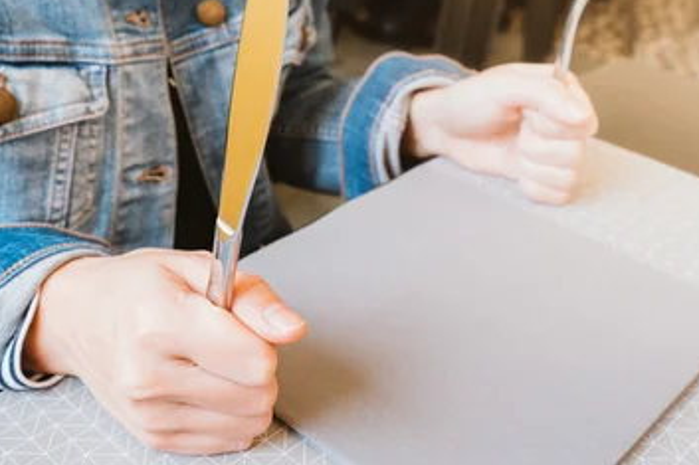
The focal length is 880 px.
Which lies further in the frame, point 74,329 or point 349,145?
point 349,145

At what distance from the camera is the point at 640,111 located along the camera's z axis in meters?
0.81

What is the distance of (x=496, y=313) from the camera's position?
20.6 inches

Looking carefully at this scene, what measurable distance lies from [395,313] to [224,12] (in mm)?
363

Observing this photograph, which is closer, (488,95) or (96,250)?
(96,250)

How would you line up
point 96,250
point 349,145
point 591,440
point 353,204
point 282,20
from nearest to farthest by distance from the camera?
point 282,20
point 591,440
point 96,250
point 353,204
point 349,145

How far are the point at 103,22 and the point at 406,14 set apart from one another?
203cm

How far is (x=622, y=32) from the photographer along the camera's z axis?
295cm

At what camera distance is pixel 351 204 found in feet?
2.04

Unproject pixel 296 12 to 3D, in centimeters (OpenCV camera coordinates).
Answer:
(-5, -21, 83)

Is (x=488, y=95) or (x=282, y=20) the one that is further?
(x=488, y=95)

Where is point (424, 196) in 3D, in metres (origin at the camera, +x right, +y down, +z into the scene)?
(0.06, -0.03, 0.65)

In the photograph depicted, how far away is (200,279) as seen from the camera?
1.41 ft

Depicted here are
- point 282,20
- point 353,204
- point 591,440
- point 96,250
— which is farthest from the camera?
point 353,204

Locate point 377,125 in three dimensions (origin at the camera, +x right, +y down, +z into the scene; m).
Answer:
(0.02, -0.09, 0.76)

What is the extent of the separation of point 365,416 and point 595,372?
132 millimetres

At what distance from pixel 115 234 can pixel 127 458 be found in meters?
0.33

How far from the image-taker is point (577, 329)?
1.70 feet

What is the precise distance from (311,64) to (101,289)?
1.71ft

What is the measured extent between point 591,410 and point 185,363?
0.21 meters

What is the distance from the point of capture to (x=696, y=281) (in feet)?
1.89

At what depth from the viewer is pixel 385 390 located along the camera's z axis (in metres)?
0.47

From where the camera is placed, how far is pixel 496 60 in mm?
2648
